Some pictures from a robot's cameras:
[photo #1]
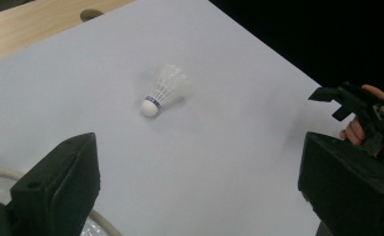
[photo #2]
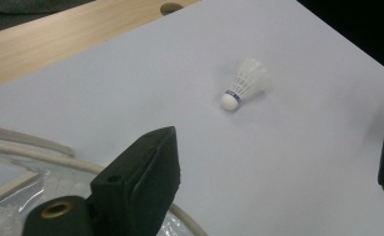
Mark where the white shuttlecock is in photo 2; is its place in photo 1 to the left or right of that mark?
left
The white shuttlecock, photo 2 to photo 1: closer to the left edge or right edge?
left edge
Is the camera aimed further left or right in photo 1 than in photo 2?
right
